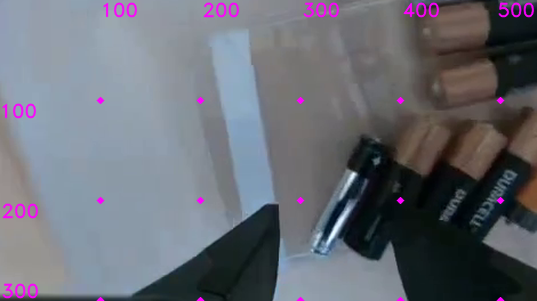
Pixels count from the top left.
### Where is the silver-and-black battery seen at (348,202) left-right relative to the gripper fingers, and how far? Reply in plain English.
Approximately 0.4 centimeters right.

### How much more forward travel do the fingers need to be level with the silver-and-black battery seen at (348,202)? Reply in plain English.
Approx. 1.7 centimeters.

